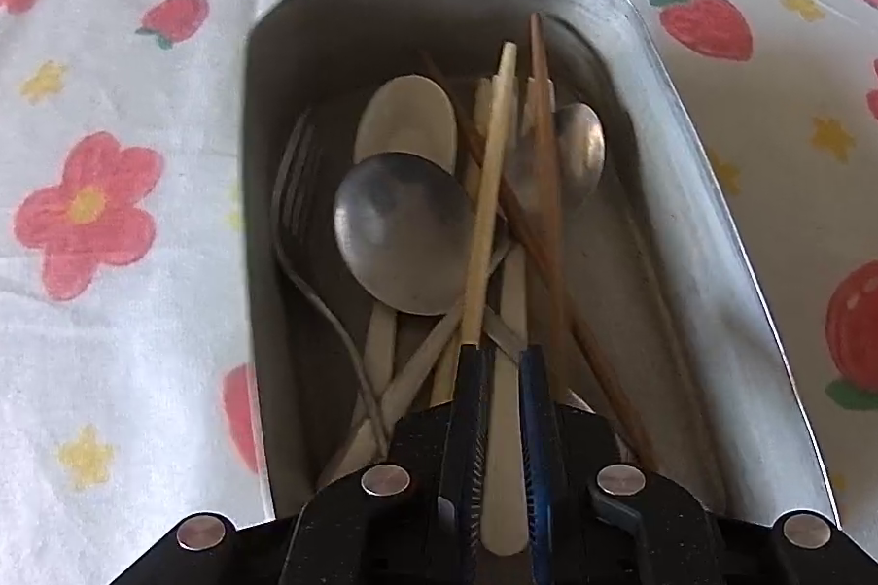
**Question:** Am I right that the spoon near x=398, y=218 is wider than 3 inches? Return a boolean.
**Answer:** false

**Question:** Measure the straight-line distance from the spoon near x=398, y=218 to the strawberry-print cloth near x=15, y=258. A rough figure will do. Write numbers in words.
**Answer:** six inches

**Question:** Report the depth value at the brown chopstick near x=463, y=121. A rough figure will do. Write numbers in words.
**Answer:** eight inches

